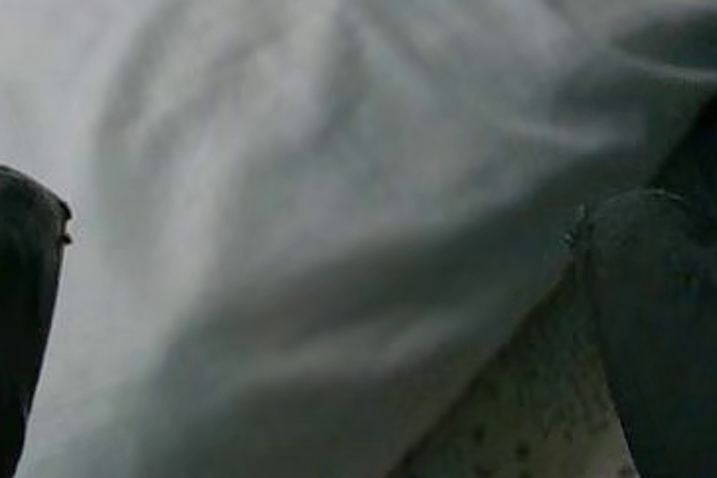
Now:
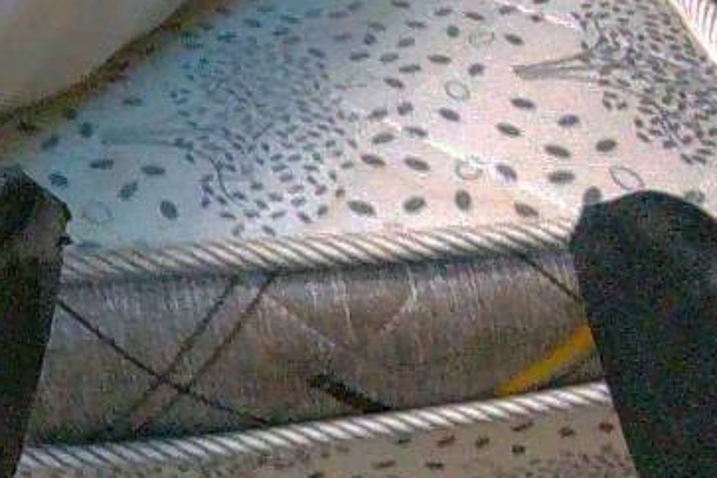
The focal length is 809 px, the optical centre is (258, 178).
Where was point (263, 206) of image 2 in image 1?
out of view
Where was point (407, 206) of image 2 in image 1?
out of view
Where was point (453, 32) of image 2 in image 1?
out of view
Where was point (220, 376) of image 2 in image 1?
out of view
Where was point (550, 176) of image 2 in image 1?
out of view
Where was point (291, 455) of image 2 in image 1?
out of view
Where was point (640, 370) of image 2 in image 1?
on the gripper
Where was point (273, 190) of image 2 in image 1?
out of view
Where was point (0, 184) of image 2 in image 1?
on the gripper
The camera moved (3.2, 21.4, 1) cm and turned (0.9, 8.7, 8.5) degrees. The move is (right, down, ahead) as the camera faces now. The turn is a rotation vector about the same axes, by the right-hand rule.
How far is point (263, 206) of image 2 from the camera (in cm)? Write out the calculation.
In image 1: out of view, so can't triangulate
Depth by eye ≈ 27.1 cm
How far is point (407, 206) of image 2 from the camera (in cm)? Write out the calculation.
In image 1: out of view, so can't triangulate
Depth by eye ≈ 26.8 cm
